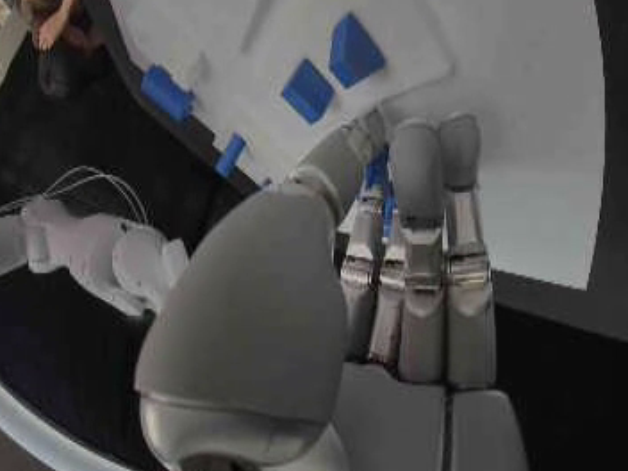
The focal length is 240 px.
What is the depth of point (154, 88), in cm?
22.7
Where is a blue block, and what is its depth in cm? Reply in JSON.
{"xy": [355, 54], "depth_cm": 8.2}
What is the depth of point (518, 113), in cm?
7.4
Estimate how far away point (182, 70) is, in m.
0.179
